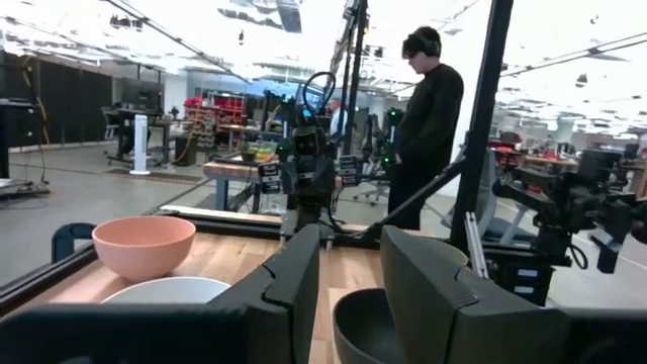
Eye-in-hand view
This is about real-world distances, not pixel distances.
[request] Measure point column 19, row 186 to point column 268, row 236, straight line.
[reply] Approximately 4.18 m.
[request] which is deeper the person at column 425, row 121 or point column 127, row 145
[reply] Point column 127, row 145.
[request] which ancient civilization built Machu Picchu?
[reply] The Inca built Machu Picchu.
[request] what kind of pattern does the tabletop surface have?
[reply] light wood grain
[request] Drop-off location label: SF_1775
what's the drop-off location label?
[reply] The drop-off location label is SF_1775.
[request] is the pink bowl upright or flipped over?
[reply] upright
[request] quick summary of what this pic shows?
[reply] A wrist-camera view of black gripper fingers over a wooden table with several bowls, with robot arms and a person in dark clothes in a large lab behind it.
